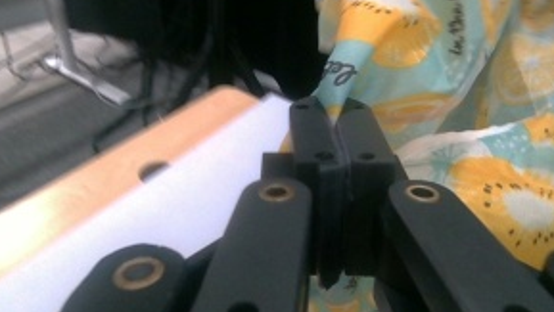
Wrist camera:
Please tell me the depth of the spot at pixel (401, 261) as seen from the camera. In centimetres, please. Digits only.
8

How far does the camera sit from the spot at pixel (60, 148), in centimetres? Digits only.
151

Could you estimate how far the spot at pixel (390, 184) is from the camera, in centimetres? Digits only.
9

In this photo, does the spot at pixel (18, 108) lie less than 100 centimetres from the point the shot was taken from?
No

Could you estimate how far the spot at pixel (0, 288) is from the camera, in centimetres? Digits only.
39

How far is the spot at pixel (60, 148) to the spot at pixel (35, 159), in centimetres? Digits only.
9

